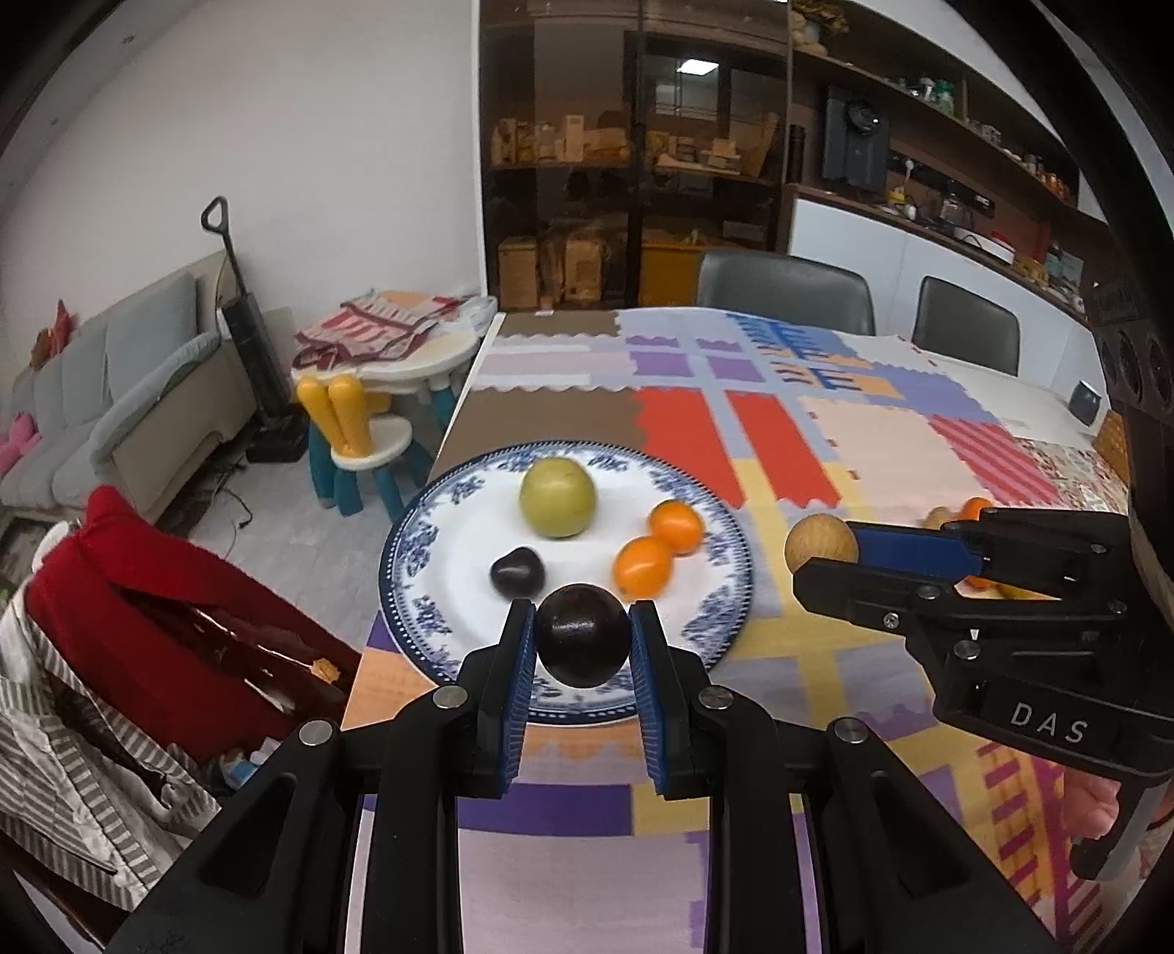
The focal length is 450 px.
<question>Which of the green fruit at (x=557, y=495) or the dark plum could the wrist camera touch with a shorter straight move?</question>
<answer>The dark plum</answer>
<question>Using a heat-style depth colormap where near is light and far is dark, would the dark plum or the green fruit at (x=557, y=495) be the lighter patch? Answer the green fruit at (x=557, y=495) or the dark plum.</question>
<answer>The dark plum</answer>
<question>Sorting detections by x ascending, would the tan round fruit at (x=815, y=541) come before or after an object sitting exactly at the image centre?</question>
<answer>After</answer>
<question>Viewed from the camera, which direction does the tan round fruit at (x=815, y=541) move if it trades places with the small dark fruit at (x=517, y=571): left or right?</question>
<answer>Left</answer>
